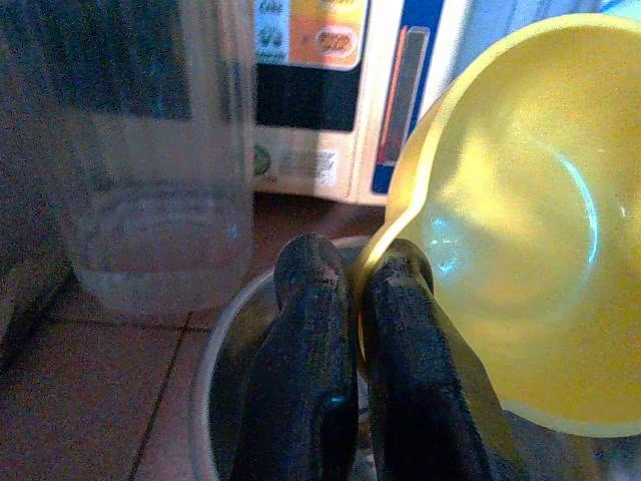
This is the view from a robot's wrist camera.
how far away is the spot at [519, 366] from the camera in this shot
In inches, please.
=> The depth is 5.3 in.
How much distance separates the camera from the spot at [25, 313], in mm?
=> About 161 mm from the camera.
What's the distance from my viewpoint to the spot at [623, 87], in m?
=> Depth: 0.123 m.
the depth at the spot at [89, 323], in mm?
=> Close to 185 mm.
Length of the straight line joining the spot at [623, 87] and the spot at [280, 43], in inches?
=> I get 5.5 in.
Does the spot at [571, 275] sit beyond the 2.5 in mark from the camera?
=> Yes.
